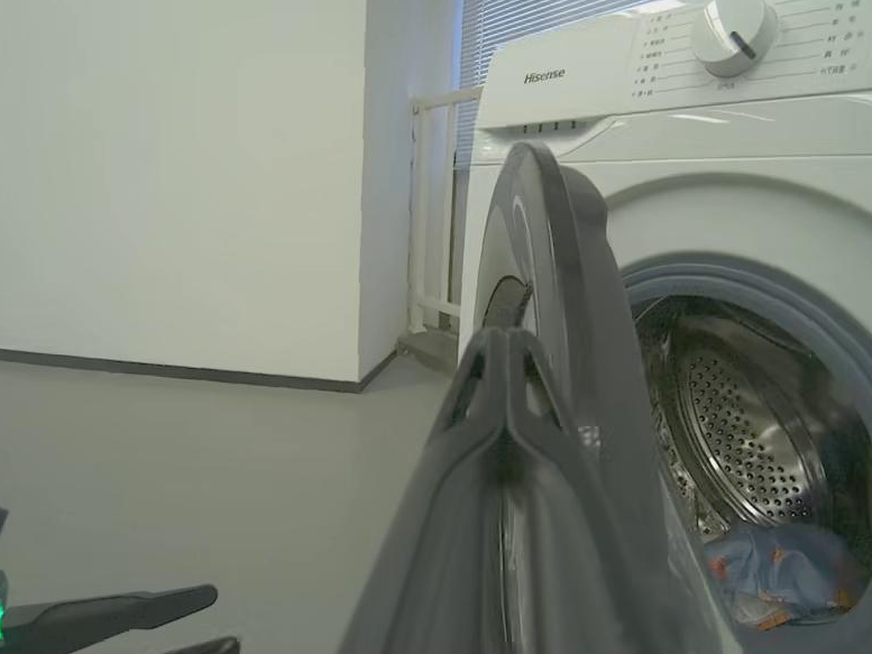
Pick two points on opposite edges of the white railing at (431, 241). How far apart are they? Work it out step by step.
True size ≈ 88.3 cm
Opposite edges: (423, 330), (447, 93)
Size in the image = √((447 - 423)² + (330 - 93)²) = 238 px
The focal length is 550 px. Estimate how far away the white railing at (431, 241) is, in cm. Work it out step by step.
Depth = focal length × true size / size in the image = 550 × 88.3 / 238 = 204.1 cm
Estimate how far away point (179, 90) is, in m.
1.678
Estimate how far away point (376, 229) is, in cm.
180.5
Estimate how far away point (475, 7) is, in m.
2.064
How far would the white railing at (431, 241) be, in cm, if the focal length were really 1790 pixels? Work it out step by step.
Depth = focal length × true size / size in the image = 1790 × 88.3 / 238 = 664.1 cm
